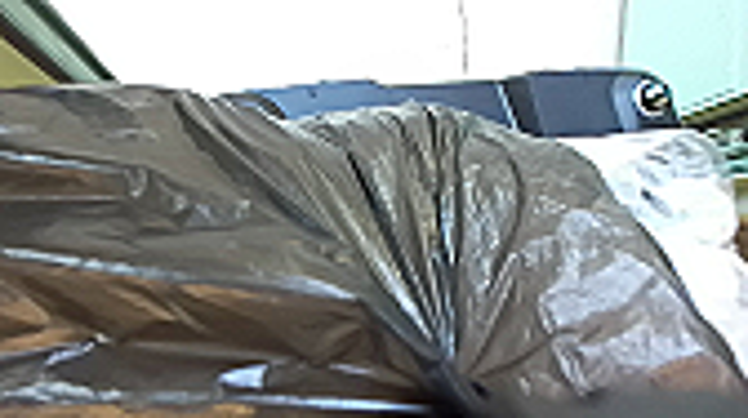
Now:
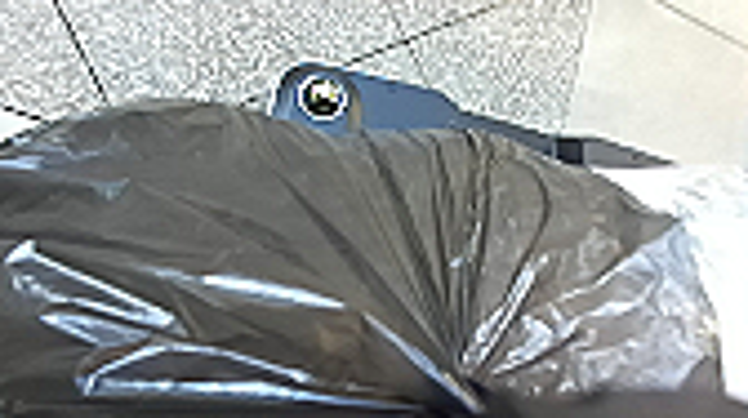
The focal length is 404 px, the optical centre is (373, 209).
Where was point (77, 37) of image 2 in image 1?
out of view
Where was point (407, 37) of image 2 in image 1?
out of view
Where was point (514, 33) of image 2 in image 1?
out of view
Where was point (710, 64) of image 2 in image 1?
out of view
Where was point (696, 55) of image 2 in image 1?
out of view
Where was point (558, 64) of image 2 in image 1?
out of view
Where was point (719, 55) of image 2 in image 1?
out of view
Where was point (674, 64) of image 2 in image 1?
out of view
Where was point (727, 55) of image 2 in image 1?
out of view
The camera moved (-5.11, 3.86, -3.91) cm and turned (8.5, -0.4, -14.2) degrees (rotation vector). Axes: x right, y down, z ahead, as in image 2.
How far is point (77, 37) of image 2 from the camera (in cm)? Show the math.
Match in image 1: out of view, so can't triangulate
Estimated depth ≈ 66.7 cm
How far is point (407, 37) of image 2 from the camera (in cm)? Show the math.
Match in image 1: out of view, so can't triangulate
Estimated depth ≈ 86.7 cm
